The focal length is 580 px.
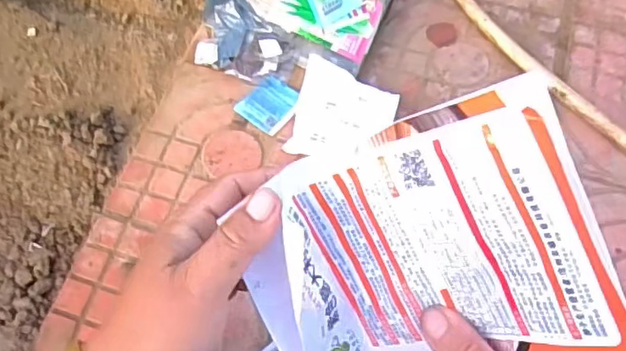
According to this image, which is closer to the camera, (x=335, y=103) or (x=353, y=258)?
(x=353, y=258)

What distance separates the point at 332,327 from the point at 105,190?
2.075 ft

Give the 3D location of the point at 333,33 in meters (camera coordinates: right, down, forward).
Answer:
(0.035, -0.238, 0.982)

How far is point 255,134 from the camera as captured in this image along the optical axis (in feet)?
3.007

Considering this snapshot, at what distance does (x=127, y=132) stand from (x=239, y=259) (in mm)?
708

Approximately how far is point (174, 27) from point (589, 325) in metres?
0.913

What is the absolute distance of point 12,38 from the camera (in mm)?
1014

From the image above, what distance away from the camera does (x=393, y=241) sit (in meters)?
0.305

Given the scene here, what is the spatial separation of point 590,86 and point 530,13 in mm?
176

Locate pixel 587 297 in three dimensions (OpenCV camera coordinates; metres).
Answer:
(0.115, 0.051, 0.250)

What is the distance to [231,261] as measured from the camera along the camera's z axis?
264 mm

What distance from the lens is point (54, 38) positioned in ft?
3.326

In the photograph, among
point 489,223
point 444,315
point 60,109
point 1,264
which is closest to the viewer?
point 489,223

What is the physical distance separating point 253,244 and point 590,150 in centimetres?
76.3

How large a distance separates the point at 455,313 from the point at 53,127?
0.798 metres

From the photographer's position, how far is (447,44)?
1008 mm

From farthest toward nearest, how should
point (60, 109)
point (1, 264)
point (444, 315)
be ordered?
point (60, 109)
point (1, 264)
point (444, 315)

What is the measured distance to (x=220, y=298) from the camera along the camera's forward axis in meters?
0.267

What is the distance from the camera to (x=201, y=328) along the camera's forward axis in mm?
263

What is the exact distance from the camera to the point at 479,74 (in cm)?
98.1

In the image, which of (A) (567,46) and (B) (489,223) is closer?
(B) (489,223)

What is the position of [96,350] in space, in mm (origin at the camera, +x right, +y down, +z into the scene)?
(-97, 79, 259)

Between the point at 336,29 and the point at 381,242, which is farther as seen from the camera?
the point at 336,29
